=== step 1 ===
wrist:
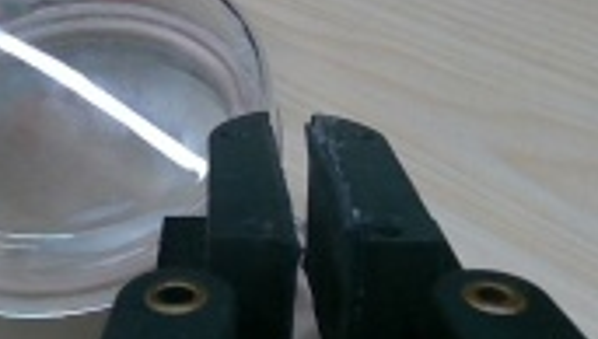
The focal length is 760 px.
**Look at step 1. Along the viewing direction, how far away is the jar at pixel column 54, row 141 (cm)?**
14.1

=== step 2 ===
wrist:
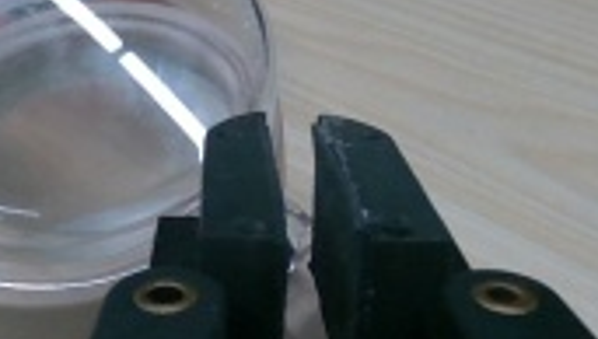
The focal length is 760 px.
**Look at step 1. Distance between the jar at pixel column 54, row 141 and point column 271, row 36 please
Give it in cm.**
17.0

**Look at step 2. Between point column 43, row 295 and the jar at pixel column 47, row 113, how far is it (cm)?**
3.4

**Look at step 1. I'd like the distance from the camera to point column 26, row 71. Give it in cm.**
15.0

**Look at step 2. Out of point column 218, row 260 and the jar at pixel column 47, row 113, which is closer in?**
point column 218, row 260

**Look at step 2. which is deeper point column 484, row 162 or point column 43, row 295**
point column 484, row 162

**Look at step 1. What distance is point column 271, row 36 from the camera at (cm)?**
30.0

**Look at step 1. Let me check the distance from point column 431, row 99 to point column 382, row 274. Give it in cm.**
20.9

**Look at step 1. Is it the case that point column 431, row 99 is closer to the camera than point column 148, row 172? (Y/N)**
N

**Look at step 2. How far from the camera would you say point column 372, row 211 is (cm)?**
8.2

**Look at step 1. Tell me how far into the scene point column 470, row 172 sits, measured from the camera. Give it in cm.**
25.9

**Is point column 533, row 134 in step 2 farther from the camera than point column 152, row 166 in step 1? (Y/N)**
Y

